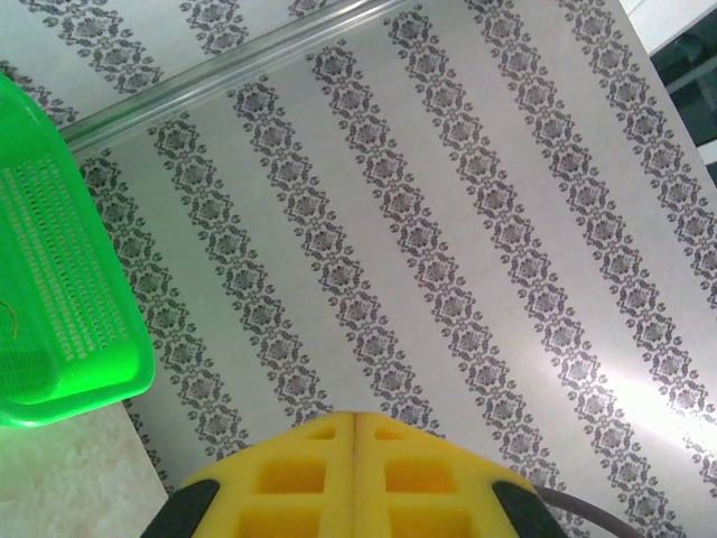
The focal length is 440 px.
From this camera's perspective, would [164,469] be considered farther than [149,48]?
Yes

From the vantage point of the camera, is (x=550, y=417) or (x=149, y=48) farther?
(x=550, y=417)

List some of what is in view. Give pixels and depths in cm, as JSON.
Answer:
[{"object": "green basket", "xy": [67, 314], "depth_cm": 49.5}]

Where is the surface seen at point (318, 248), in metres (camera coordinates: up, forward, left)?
(0.037, 0.677, 0.049)

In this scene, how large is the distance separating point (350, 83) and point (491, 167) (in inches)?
10.08

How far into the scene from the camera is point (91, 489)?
454mm

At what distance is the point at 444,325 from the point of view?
26.79 inches

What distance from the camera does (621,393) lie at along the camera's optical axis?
27.04 inches

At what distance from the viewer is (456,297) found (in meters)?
0.682

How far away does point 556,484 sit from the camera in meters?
0.683

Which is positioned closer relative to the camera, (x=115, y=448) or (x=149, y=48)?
(x=115, y=448)

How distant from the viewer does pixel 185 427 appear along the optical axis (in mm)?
659

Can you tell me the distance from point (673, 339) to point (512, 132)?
0.414m

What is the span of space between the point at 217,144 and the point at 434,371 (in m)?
0.482

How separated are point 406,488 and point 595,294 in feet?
2.363

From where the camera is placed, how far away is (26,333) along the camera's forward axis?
18.17 inches

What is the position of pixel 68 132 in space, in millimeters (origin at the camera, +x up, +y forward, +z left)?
(204, 634, 411)

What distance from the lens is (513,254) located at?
686 millimetres
